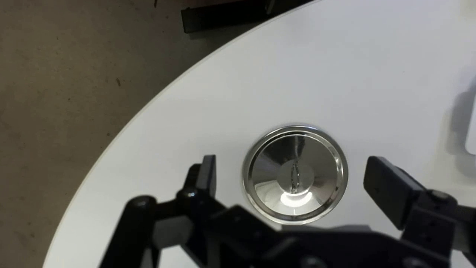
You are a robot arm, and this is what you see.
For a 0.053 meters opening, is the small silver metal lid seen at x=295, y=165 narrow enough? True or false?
False
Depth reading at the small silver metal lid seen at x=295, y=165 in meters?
0.269 meters
